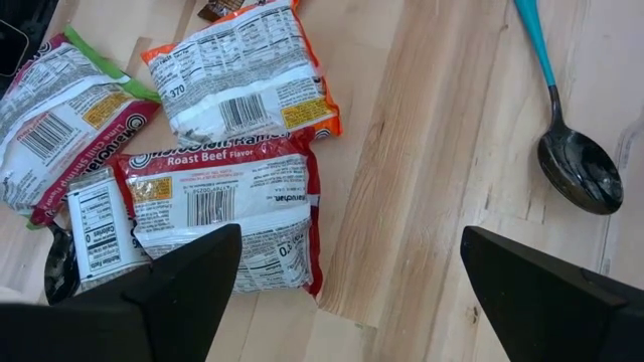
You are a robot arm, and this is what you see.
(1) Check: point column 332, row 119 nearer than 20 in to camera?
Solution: Yes.
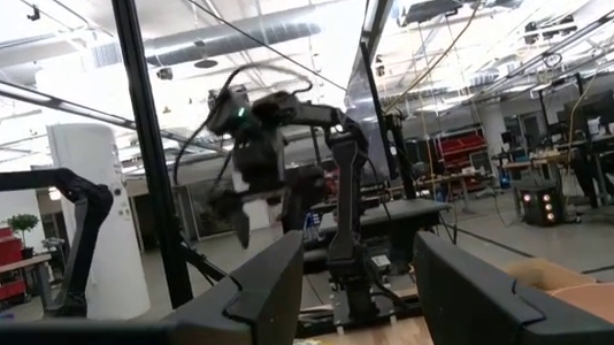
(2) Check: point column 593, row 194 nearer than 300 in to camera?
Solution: Yes.
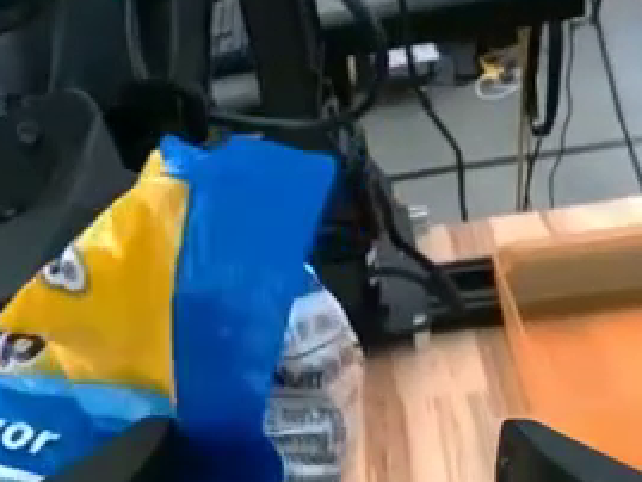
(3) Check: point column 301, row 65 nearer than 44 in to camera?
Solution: Yes.
